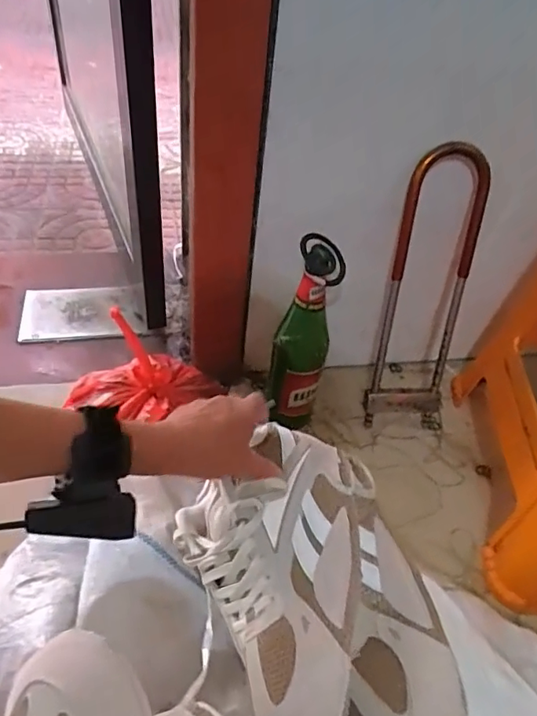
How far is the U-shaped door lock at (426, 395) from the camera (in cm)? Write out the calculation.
Edge pixels: (460, 140), (403, 410)
Physical size ≈ 36.5 cm
Apparent size = √((460 − 403)² + (410 − 140)²) = 276 px
Focal length ≈ 540 px
Depth = focal length × physical size ÷ apparent size = 540 × 36.5 ÷ 276 = 71.4 cm
